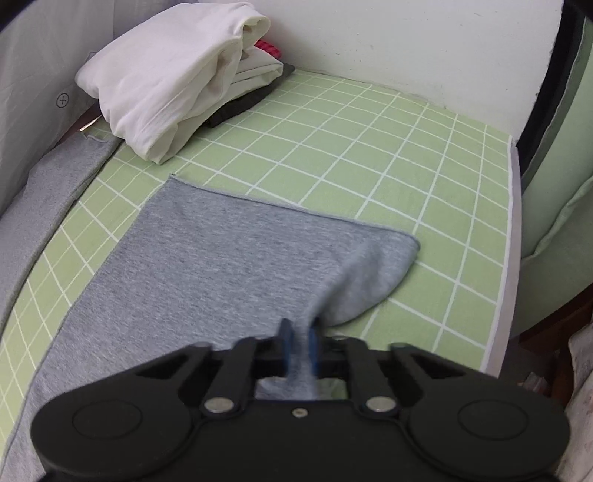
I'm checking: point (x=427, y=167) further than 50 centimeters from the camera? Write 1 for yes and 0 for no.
0
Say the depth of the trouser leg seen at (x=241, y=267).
Approximately 18.7 centimeters
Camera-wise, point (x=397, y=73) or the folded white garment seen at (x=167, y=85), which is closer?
The folded white garment seen at (x=167, y=85)
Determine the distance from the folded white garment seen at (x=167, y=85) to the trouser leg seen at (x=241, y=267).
Approximately 21.1 centimeters
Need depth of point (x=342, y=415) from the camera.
Approximately 5.3 centimeters
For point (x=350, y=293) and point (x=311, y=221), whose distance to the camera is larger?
Point (x=311, y=221)
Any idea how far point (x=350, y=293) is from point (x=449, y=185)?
Approximately 15.7 centimeters
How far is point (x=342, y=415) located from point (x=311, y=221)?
Approximately 16.4 centimeters
